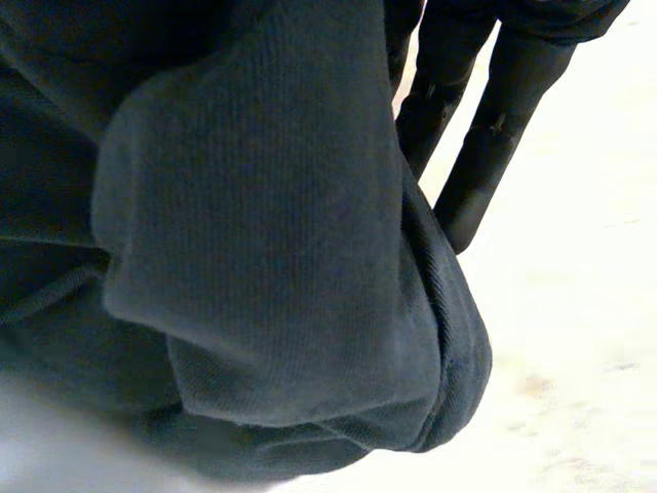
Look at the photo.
How far is the spot at pixel 508,171 from me, looking through this camera?
51.0 centimetres
Give me the range from the camera to the spot at pixel 465,264.
50.8 centimetres
How much distance lies between the spot at pixel 467,256 and the spot at pixel 465,264, point to point?
1.1 centimetres
Q: distance between the spot at pixel 508,171 and the spot at pixel 446,153?
8.1 centimetres
Range to the spot at pixel 446,153?
52.1 centimetres
